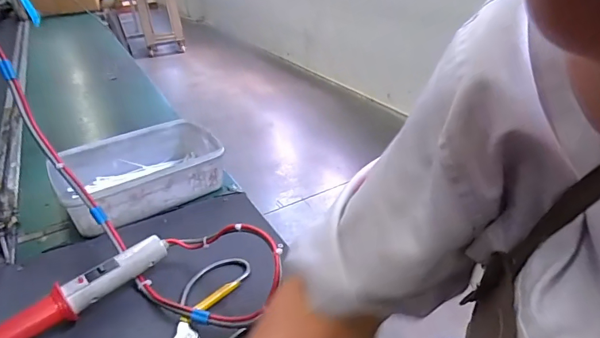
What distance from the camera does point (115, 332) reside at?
0.40m

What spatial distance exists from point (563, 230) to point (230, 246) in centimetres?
37.5

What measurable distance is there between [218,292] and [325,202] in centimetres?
141.5

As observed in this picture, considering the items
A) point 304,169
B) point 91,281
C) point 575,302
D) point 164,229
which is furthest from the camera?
point 304,169

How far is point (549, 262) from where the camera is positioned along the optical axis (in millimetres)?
172

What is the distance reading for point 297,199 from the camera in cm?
187.6

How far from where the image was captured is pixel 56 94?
1624 millimetres

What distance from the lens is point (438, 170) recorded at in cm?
19.2

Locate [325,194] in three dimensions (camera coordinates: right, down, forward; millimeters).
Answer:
(117, 115, 1859)

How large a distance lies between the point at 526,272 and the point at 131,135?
0.60m

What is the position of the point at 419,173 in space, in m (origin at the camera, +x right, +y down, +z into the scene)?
(0.062, 0.002, 0.210)

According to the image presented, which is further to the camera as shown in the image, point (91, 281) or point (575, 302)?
point (91, 281)

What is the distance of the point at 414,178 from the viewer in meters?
0.21

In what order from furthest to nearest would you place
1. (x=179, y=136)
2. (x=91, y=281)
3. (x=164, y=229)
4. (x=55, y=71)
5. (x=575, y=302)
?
(x=55, y=71) > (x=179, y=136) > (x=164, y=229) > (x=91, y=281) > (x=575, y=302)

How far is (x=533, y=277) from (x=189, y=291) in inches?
14.22

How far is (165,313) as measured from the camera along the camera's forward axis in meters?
0.41

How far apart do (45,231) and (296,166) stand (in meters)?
1.60

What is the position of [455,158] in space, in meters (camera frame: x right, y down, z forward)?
(0.070, -0.005, 0.182)

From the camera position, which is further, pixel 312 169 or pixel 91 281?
pixel 312 169

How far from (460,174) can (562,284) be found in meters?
0.06

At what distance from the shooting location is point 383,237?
229 mm

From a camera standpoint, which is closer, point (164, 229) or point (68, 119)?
point (164, 229)

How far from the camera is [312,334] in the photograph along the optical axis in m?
0.27
